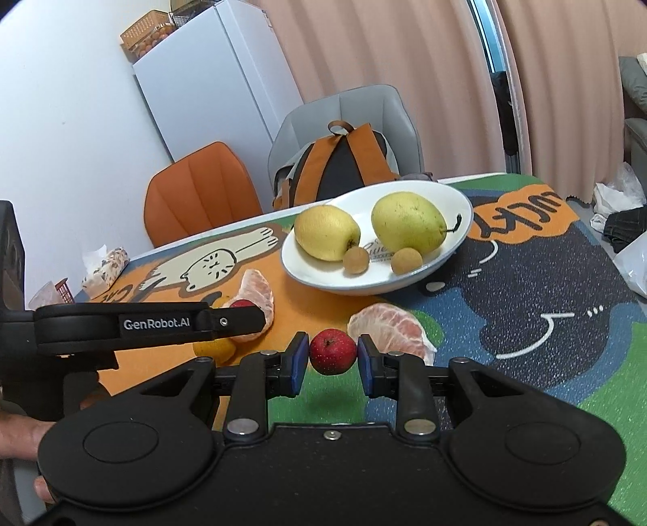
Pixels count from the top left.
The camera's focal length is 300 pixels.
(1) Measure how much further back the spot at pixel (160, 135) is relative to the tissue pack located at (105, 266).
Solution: 53.8 cm
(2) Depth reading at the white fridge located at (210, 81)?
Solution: 94.6 cm
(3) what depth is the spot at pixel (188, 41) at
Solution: 83.8 cm
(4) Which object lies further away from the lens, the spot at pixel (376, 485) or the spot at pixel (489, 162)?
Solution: The spot at pixel (489, 162)
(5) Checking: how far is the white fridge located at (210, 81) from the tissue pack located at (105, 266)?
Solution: 80.9 cm
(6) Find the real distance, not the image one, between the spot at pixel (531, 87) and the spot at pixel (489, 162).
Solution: 48.1 cm
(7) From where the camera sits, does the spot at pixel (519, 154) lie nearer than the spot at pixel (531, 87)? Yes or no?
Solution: No
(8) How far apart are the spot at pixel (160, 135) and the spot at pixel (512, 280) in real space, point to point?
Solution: 144.8 cm
